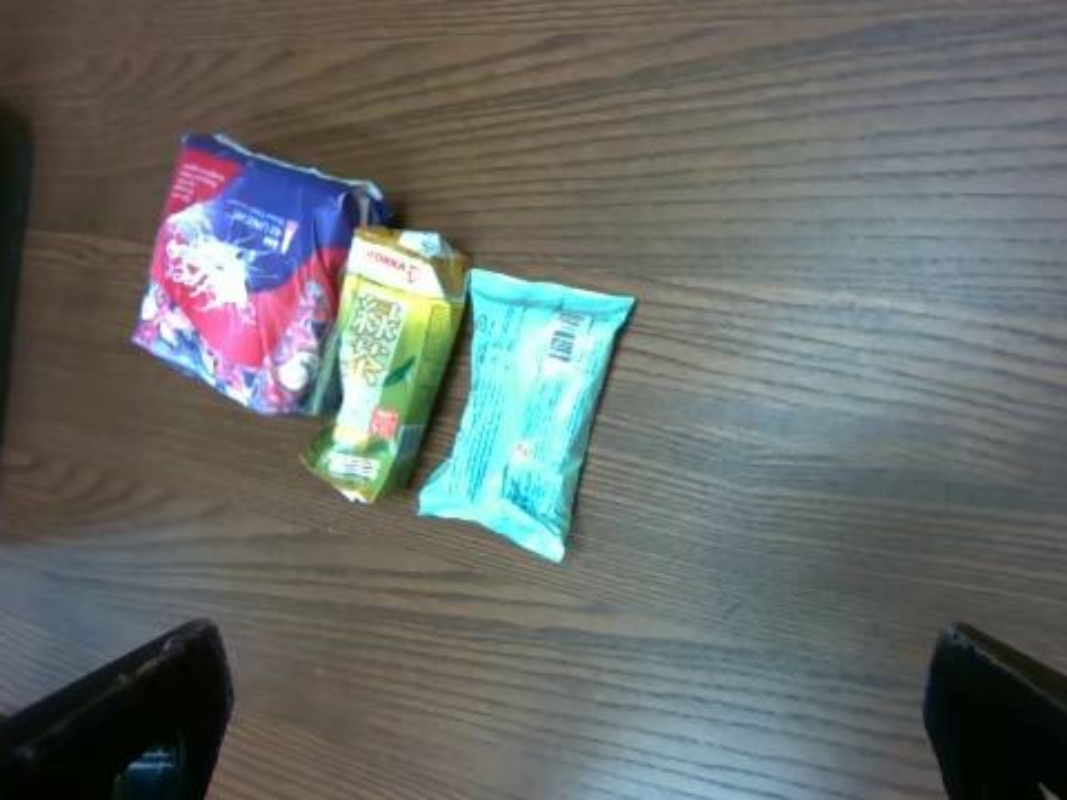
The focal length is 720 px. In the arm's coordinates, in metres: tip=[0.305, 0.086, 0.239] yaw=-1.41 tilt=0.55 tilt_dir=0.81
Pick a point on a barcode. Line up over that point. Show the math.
Barcode: pixel (567, 321)
Going straight down, the gripper lands at: (765, 476)
Gap right in the image ≈ -0.092 m
Gap up in the image ≈ 0.072 m
Image right, in the arm's axes = (cos(yaw), sin(yaw)) = (cos(-1.41), sin(-1.41)) = (0.160, -0.987)
Image up, in the arm's axes = (-sin(yaw), cos(yaw)) = (0.987, 0.160)
Move = gap right * image right + gap up * image up = -0.092 * (0.160, -0.987) + 0.072 * (0.987, 0.160) = (0.056, 0.102) m
Target = tip + move = (0.305, 0.086) + (0.056, 0.102) = (0.361, 0.188) m
Distance to move = sqrt(0.056^2 + 0.102^2) = 0.116 m
Lined up before the move (within 0.02 m)? 0.116 >= 0.02, so no
